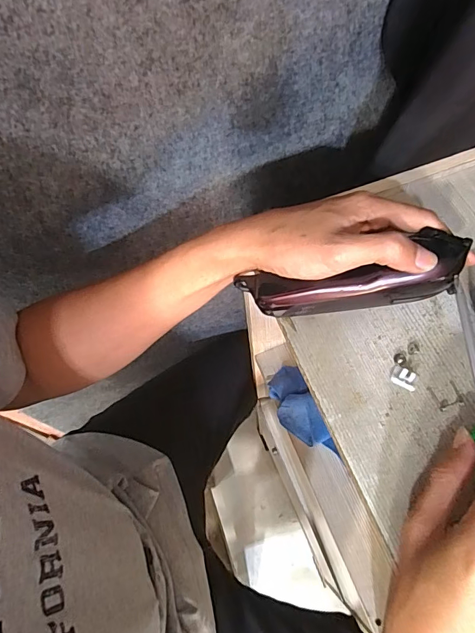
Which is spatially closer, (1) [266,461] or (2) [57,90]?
(2) [57,90]

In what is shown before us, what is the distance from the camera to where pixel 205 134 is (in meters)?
0.413

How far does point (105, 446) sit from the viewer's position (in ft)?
1.937

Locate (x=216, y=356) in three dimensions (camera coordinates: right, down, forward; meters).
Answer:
(-0.034, 0.072, 0.763)

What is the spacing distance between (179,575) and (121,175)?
1.476ft

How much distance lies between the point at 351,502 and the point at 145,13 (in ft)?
1.756

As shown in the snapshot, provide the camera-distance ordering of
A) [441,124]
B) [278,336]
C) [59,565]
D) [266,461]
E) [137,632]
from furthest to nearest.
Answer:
[266,461], [278,336], [137,632], [441,124], [59,565]

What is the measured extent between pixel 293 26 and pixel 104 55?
0.517 feet

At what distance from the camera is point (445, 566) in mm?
199

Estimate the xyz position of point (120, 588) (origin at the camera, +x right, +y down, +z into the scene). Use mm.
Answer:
(-98, 232, 368)

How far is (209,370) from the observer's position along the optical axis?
0.750 meters

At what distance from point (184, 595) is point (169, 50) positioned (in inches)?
21.62

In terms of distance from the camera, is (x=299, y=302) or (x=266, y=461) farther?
(x=266, y=461)

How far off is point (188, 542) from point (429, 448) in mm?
364

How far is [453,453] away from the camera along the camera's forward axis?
251 millimetres

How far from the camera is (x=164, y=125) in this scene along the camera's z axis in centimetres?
39.2

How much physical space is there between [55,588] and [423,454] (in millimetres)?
263

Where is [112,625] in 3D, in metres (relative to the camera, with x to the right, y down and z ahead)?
(-0.095, 0.238, 0.333)

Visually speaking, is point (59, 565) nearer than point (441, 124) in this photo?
Yes

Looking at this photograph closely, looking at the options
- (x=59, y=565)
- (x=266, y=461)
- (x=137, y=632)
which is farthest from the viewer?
(x=266, y=461)

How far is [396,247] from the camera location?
26.1 cm

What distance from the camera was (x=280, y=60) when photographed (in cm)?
37.6

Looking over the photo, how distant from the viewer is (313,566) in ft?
3.356
